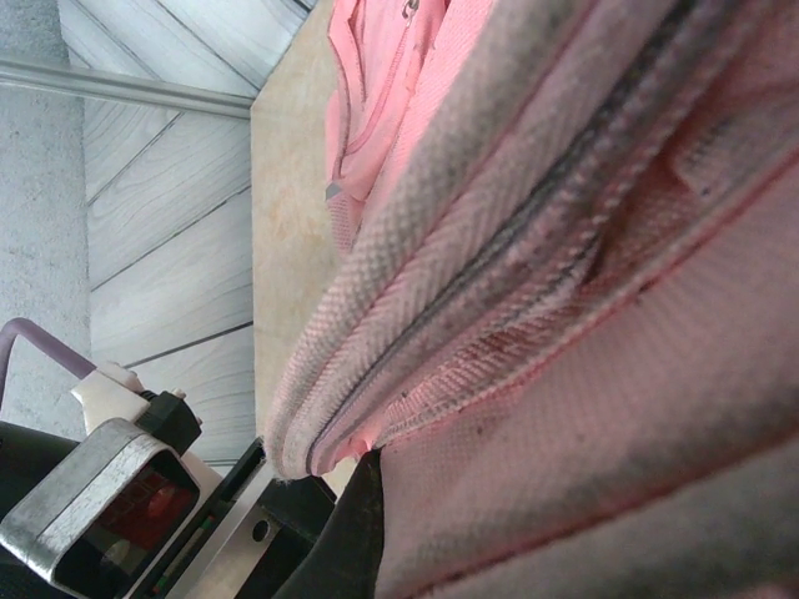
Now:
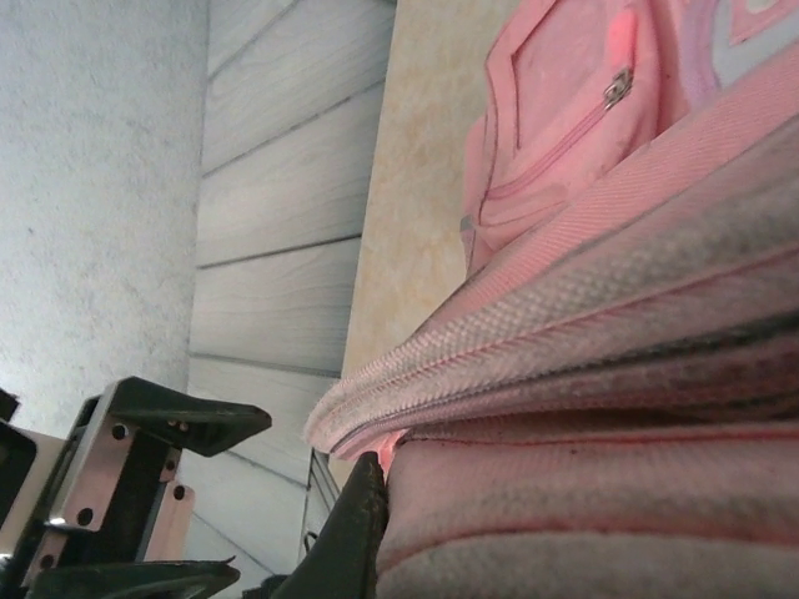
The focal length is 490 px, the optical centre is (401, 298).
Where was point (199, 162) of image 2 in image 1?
[86, 278]
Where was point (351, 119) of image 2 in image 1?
[229, 219]
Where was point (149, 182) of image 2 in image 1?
[37, 303]
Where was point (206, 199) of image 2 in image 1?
[98, 310]
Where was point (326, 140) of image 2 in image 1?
[208, 240]
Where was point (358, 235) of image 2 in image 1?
[252, 320]
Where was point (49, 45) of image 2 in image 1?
out of view
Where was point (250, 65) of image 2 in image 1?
[127, 187]
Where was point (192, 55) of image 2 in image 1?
[71, 185]
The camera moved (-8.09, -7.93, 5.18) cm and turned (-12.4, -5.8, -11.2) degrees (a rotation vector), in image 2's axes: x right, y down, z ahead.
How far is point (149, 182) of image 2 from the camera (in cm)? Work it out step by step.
Match in image 1: (37, 303)
Lens distortion: small
Without the rotation = (37, 303) rotated by (12.4, 5.8, 11.2) degrees = (113, 135)
Parallax in y = 135 − 182 = -47 px
Pixels from centre = 135 − 298 = -163 px
Depth = (focal length × move down − pixels from centre × move ahead) ÷ parallax = (490 × (-7.93) − (-163) × 5.18) ÷ (-47) = (-3885.7 − (-844.34)) ÷ (-47) = -3041.36 ÷ (-47) = 64.7 cm
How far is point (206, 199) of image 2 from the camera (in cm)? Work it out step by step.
Match in image 1: (98, 310)
Lens distortion: small
Without the rotation = (98, 310) rotated by (12.4, 5.8, 11.2) degrees = (168, 152)
Parallax in y = 152 − 199 = -47 px
Pixels from centre = 152 − 298 = -146 px
Depth = (focal length × move down − pixels from centre × move ahead) ÷ parallax = (490 × (-7.93) − (-146) × 5.18) ÷ (-47) = (-3885.7 − (-756.28)) ÷ (-47) = -3129.42 ÷ (-47) = 66.6 cm
